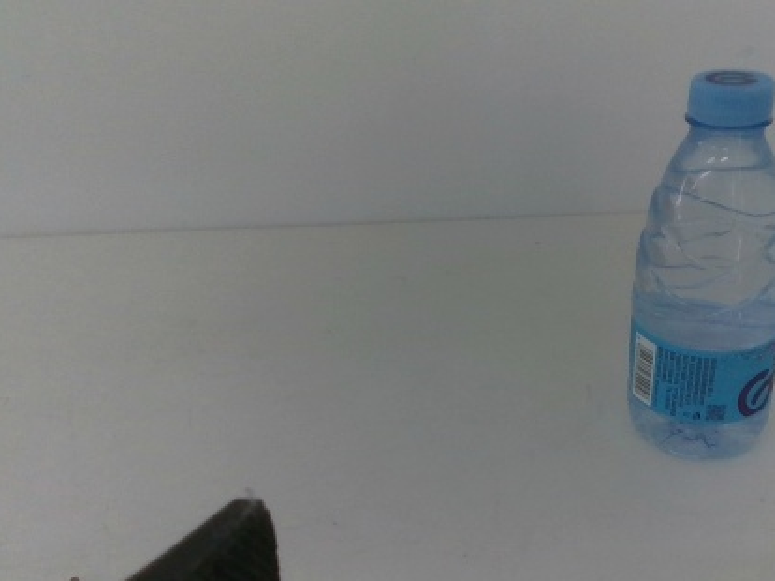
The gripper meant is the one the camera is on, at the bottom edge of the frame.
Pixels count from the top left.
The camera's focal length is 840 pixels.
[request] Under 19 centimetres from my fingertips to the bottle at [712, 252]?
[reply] no
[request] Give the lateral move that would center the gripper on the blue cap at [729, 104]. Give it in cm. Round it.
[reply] right 8 centimetres
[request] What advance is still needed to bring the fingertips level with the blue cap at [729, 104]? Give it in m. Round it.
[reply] about 0.22 metres
